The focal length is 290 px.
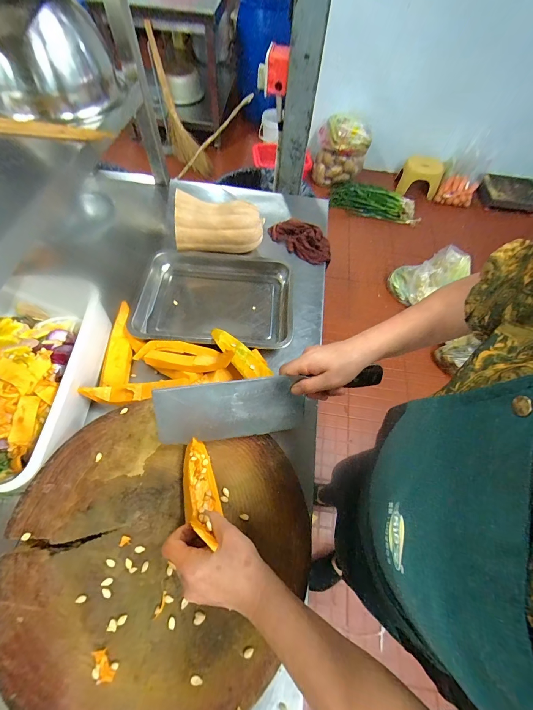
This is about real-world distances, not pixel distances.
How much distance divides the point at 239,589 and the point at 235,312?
547 millimetres

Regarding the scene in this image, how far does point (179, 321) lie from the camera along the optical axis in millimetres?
690

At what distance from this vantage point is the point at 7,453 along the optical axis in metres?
0.485

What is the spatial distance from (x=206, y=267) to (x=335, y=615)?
1.294 meters

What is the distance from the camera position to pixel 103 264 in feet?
2.504

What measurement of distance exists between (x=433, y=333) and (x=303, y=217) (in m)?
0.800

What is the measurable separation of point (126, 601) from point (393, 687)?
11.96 inches

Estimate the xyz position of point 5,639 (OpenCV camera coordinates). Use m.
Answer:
(-0.304, 0.331, 0.341)

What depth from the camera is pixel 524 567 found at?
15.1cm

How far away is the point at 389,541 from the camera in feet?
1.001

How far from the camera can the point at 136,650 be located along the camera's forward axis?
1.121 ft

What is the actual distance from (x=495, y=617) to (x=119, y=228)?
0.921m

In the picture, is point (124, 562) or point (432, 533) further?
point (124, 562)

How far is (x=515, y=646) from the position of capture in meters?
0.142

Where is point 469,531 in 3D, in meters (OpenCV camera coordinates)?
(0.136, 0.118, 0.197)

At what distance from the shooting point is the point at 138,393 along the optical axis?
1.762 ft

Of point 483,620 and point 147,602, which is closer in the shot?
point 483,620

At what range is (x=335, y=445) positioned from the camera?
1390 mm

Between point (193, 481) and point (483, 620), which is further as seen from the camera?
point (193, 481)

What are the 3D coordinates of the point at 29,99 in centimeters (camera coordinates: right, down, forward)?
(-47.4, -51.2, 58.7)

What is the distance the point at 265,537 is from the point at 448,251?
2396 mm

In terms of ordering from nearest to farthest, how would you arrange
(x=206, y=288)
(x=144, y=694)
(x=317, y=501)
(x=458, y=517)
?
1. (x=458, y=517)
2. (x=144, y=694)
3. (x=206, y=288)
4. (x=317, y=501)

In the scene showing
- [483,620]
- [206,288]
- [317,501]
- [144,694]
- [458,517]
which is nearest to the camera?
[483,620]
